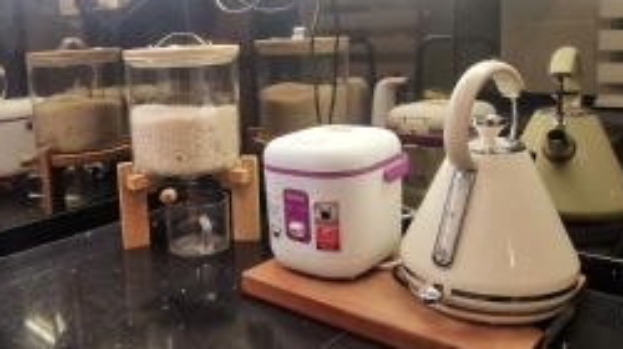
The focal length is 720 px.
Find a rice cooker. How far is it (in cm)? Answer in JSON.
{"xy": [335, 198], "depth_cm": 90.8}
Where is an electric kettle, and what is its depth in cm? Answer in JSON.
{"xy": [489, 220], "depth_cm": 79.6}
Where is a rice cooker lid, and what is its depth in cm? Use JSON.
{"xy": [332, 150], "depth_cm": 90.0}
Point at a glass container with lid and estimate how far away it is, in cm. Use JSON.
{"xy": [183, 108], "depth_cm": 112.3}
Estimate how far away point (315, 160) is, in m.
0.91
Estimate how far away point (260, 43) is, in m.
1.41
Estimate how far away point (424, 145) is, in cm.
117.0
